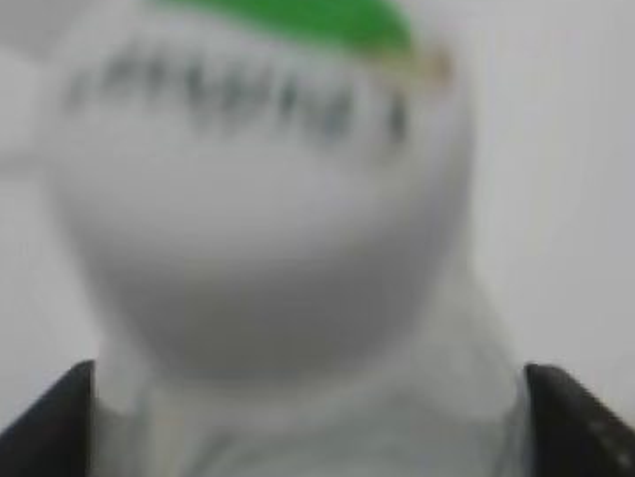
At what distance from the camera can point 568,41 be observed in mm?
203

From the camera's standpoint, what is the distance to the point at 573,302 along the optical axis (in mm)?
230

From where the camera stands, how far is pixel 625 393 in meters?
0.241

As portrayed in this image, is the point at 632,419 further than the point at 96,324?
Yes

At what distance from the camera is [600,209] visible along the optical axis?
221 mm

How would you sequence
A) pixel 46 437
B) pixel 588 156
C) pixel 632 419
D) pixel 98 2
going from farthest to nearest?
pixel 632 419, pixel 588 156, pixel 98 2, pixel 46 437

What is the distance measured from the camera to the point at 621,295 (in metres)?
0.230

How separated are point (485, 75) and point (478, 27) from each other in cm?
1.1

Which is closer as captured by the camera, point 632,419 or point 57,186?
point 57,186

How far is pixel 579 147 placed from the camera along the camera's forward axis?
0.214m

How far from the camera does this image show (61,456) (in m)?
0.094

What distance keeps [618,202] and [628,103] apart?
25mm

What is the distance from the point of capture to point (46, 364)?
221mm

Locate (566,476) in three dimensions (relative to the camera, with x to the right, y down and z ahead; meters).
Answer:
(0.028, 0.027, 0.100)

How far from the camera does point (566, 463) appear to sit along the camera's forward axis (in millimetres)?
100

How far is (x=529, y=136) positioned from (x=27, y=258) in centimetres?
12.5

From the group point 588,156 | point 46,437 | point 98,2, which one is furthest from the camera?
point 588,156

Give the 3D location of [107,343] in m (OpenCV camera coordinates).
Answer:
(-0.053, 0.027, 0.221)

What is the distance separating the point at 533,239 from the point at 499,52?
49 mm

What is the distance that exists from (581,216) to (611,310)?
2.9cm

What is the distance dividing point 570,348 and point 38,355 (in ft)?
0.453

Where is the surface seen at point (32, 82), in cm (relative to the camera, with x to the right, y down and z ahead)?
(-6.4, -3.5, 19.4)
